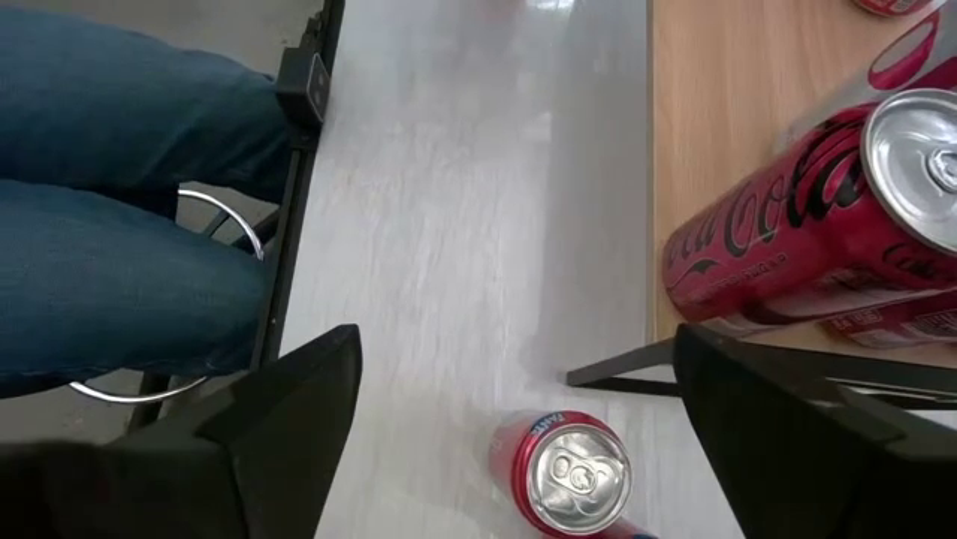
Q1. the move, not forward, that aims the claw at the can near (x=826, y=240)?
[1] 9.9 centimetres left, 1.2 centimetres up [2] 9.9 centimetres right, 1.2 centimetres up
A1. 2

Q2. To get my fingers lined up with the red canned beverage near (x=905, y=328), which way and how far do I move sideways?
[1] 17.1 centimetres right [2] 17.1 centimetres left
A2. 1

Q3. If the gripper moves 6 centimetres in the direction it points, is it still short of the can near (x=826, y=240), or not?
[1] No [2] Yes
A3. 1

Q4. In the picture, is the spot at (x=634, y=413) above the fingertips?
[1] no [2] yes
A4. 1

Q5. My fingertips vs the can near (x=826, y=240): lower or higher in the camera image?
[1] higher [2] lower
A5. 2

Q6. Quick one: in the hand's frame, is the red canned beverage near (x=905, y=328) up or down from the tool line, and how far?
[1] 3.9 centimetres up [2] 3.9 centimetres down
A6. 2

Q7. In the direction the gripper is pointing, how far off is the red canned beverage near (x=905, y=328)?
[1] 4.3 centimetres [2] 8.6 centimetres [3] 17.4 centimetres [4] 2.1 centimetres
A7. 2

